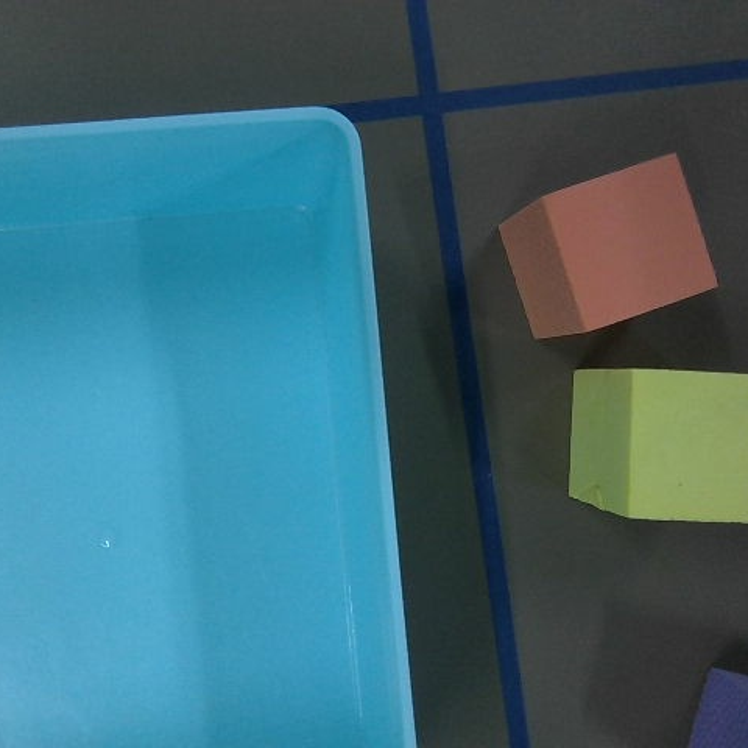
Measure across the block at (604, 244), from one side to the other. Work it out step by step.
Actual size ≈ 6.0 cm
Edges: (585, 183), (628, 316)
Size in the image = sqrt((628 - 585)^2 + (316 - 183)^2) = 140 px
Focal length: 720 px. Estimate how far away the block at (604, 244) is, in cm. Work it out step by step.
Depth = focal length * actual size / size in the image = 720 * 6.0 / 140 = 30.9 cm
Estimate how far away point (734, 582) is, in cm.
37.6
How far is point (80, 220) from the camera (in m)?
0.346
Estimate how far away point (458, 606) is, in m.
0.365
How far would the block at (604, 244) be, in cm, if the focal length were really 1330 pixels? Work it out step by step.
Depth = focal length * actual size / size in the image = 1330 * 6.0 / 140 = 57.0 cm
